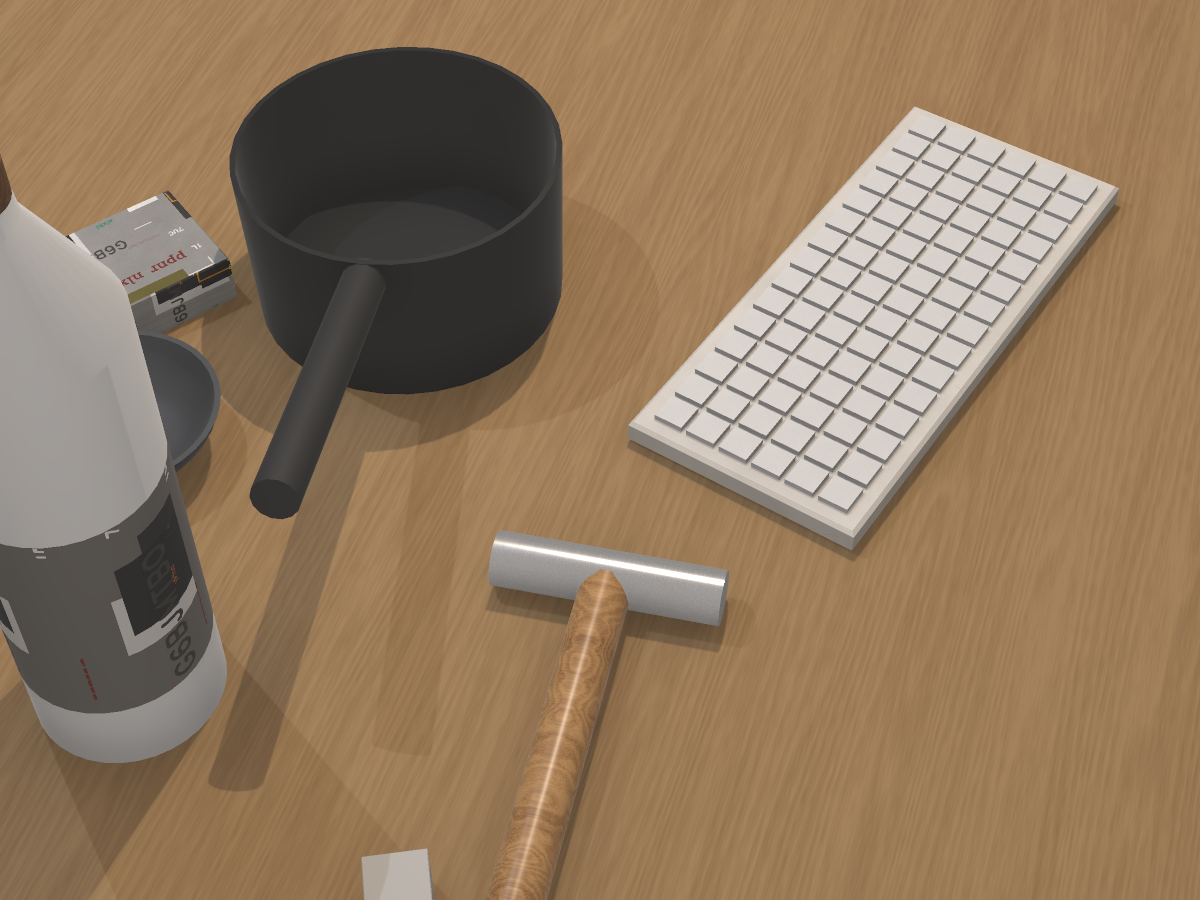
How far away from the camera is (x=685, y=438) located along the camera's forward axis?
3.214 ft

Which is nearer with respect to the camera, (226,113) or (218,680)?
(218,680)

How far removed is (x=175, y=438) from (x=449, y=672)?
20.4 centimetres

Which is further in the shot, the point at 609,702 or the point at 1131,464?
the point at 1131,464

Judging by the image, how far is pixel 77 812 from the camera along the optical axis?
859 millimetres

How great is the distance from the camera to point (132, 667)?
2.715 ft

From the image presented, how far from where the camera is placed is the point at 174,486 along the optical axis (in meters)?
0.801

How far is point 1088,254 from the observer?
42.67 inches

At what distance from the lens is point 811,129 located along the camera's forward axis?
115.6cm

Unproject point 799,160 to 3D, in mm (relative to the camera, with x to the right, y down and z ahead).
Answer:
(116, -168, 1138)

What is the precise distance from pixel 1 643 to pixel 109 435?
230mm

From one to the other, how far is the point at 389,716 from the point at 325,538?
0.362 ft

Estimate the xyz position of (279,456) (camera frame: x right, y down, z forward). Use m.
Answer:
(-0.136, 0.003, 0.831)

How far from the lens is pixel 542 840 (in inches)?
32.31

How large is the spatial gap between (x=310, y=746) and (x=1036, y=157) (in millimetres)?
537

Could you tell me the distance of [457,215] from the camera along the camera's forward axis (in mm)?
1105

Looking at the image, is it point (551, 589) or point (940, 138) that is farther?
point (940, 138)
